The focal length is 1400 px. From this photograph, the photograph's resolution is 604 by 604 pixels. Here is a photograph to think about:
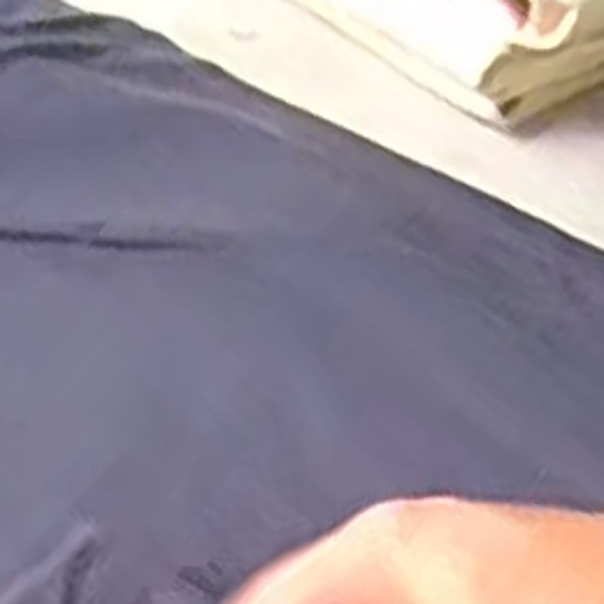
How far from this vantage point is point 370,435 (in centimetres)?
47.7

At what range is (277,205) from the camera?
580mm

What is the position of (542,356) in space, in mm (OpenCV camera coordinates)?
(91, 21, 523)

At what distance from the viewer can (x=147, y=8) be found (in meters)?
0.768

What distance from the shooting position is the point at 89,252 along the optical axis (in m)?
0.556

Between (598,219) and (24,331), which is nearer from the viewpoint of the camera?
(24,331)

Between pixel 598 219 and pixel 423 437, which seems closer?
pixel 423 437

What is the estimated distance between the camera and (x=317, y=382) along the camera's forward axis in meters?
0.497

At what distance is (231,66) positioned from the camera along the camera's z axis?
0.723 metres

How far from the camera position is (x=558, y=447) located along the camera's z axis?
0.482m

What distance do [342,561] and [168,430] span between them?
0.151 metres

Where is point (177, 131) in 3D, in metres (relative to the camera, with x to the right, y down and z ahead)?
(-0.054, -0.075, 0.616)

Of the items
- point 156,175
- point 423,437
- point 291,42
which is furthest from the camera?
point 291,42

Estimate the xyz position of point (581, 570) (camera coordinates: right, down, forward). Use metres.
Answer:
(0.063, 0.060, 0.310)

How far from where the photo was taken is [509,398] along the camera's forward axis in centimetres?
50.2

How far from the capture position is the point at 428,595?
32.0cm

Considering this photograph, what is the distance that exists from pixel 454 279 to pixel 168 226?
11.7 centimetres

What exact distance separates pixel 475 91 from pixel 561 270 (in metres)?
0.117

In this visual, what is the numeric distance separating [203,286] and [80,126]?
0.374 ft

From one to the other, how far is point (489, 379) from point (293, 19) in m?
0.278

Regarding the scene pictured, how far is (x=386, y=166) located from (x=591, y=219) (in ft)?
0.313

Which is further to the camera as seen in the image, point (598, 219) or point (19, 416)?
point (598, 219)

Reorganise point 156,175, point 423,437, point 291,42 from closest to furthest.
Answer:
point 423,437, point 156,175, point 291,42
